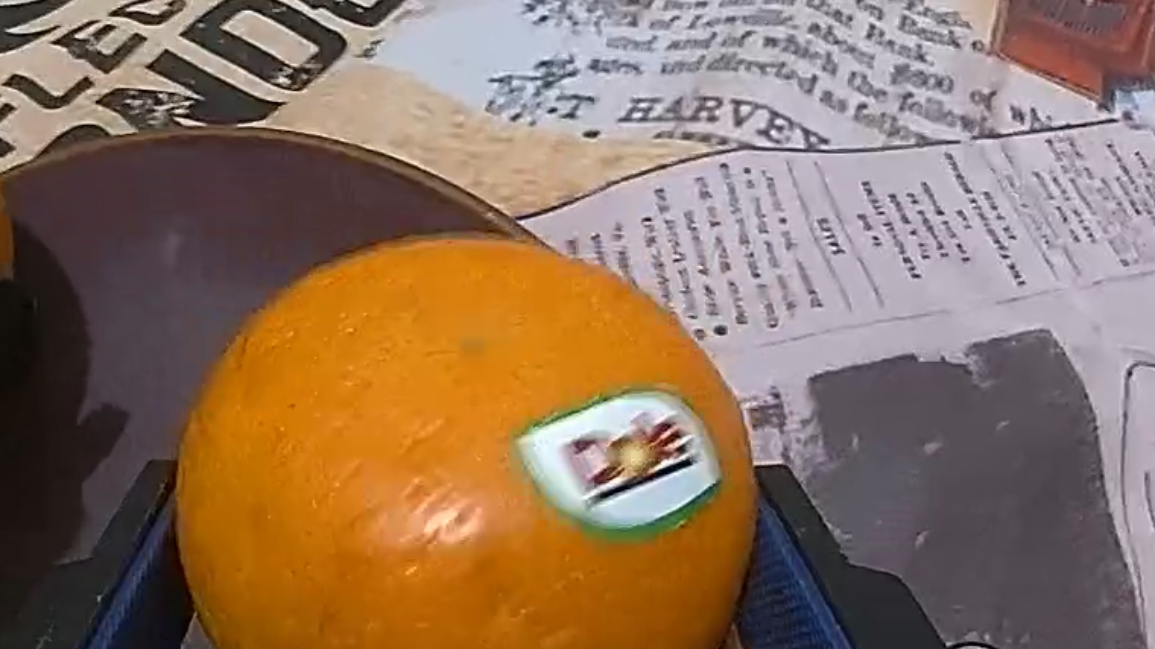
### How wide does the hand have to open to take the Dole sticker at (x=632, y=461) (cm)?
1.3 cm

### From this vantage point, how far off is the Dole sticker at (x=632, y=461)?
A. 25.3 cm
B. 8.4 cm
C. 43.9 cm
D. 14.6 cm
B

